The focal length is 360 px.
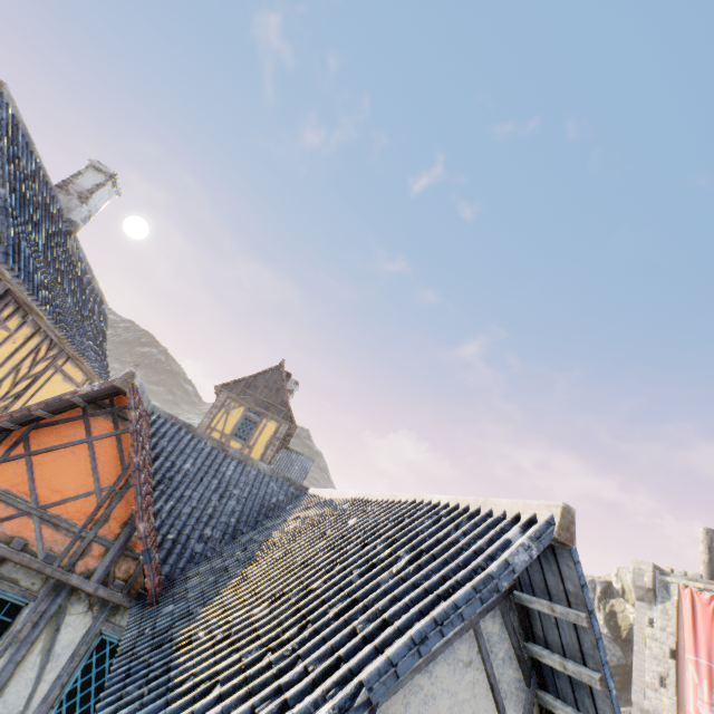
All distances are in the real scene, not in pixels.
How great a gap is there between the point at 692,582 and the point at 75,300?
40.6m

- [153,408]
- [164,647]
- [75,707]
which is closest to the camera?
[164,647]

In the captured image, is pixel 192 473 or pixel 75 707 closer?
pixel 75 707

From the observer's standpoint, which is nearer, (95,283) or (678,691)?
(95,283)

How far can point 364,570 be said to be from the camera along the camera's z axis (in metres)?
3.59

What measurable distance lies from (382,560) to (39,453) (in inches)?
229

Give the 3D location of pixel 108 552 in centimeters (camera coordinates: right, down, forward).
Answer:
(-401, 316, 577)

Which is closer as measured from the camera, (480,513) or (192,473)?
(480,513)

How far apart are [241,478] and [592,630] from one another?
7719 mm

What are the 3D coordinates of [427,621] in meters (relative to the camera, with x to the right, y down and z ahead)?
(0.48, 1.80, 2.42)

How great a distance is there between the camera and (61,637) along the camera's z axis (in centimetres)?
563

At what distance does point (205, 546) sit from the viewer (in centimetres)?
715

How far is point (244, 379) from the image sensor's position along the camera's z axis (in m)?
20.2

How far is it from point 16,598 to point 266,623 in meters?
5.10

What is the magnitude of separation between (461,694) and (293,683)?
1697 millimetres

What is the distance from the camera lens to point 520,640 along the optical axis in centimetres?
354

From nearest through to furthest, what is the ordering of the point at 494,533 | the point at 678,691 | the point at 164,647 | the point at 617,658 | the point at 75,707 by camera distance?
the point at 494,533 → the point at 164,647 → the point at 75,707 → the point at 678,691 → the point at 617,658

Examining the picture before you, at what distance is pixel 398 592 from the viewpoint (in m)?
2.93

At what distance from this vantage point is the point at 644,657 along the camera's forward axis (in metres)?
26.1

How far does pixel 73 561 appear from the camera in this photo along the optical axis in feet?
18.2

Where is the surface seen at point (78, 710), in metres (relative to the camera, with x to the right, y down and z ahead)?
(-4.27, 5.41, 5.47)

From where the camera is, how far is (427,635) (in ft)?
7.72

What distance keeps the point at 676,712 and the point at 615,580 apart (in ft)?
38.1
